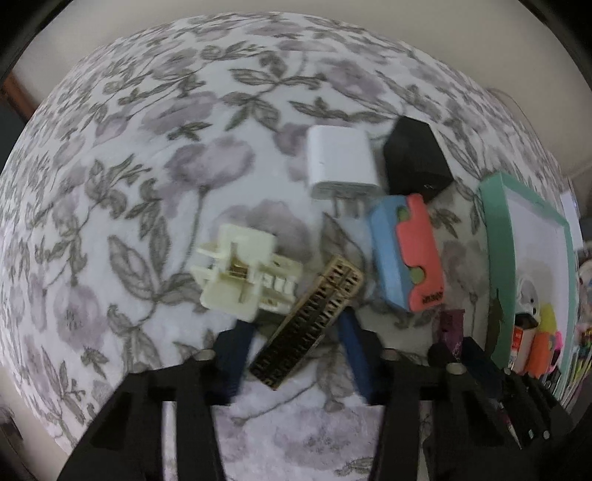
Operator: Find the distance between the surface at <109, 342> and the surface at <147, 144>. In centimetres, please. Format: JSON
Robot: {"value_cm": 15.1}
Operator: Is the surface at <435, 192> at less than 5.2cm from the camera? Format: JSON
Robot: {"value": false}
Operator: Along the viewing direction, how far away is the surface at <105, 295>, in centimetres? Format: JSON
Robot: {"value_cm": 11.4}
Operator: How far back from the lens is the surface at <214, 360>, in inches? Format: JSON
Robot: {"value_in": 2.9}
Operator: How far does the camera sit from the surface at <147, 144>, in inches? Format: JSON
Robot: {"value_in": 5.4}
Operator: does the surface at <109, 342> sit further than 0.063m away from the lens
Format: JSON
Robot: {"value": true}
